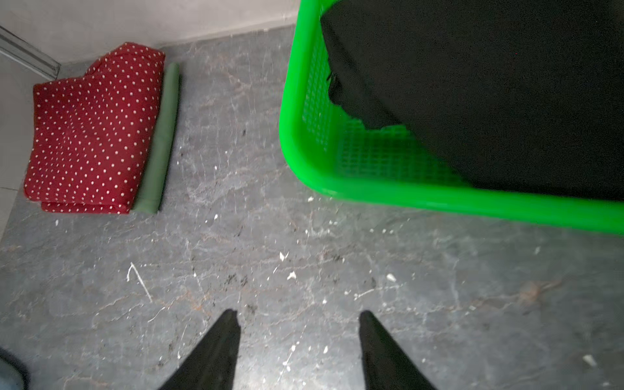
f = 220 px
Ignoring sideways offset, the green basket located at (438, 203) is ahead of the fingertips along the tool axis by 7 centimetres.
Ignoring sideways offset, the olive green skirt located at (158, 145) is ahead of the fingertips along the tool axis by 26 centimetres.
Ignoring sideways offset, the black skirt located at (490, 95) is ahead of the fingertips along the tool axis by 10 centimetres.
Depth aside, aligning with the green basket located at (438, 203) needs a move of 9 centimetres right and 2 centimetres up.
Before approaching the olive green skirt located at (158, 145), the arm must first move 22 centimetres left and 0 centimetres up.
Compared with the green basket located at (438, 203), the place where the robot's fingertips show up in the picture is lower.
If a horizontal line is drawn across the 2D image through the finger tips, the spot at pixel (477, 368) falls below it.
